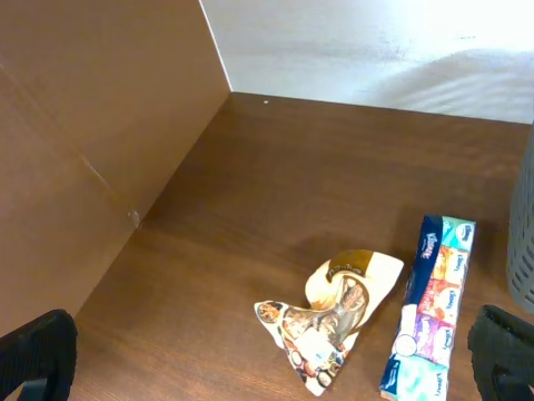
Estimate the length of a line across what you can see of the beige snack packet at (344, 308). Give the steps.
Physical size ~ 19.8 cm
Endpoints: (285, 351), (400, 269)
Apparent size = sqrt((400 - 285)**2 + (351 - 269)**2) = 141 px
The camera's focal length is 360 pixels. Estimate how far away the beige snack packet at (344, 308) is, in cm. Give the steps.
Distance = focal length * physical size / apparent size = 360 * 19.8 / 141 = 50.6 cm
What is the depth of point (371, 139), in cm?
74.0
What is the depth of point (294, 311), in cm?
50.1
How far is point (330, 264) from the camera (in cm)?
53.5
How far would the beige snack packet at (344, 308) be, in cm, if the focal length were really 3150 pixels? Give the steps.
Distance = focal length * physical size / apparent size = 3150 * 19.8 / 141 = 442.3 cm
